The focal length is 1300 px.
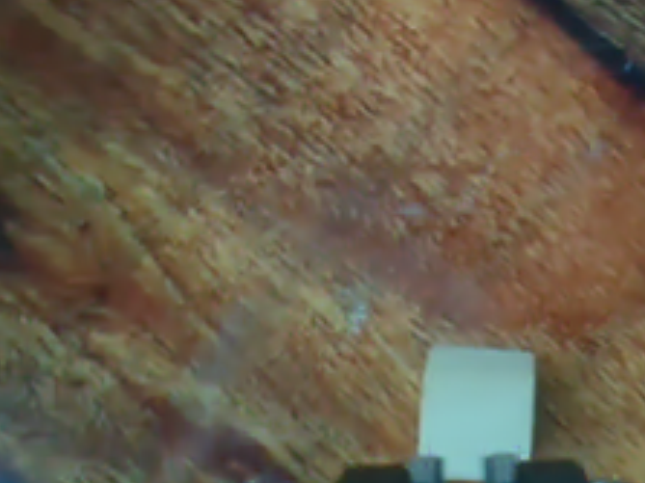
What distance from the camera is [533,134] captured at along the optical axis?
36.8cm

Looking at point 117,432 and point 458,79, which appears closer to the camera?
point 458,79

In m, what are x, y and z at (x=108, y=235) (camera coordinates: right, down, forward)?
(-0.061, -0.002, 0.391)

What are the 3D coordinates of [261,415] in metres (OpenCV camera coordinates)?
(-0.017, 0.050, 0.391)

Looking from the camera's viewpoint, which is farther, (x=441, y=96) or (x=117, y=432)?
(x=117, y=432)

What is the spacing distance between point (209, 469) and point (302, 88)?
0.114 metres

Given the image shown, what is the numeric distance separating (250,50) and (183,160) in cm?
3.7

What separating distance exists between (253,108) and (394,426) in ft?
0.331

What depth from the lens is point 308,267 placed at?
383 millimetres

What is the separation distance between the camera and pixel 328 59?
0.375 m

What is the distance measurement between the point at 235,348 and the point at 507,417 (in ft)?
0.273

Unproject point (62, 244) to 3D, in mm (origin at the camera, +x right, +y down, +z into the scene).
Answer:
(-75, 0, 393)

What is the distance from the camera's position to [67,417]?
0.400 m

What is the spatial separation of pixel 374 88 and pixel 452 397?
0.090 meters

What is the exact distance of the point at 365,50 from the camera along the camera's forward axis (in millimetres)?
373

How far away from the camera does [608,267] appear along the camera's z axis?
370 millimetres

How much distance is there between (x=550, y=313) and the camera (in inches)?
14.73

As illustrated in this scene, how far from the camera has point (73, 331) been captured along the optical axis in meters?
0.396

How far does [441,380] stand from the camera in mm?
367
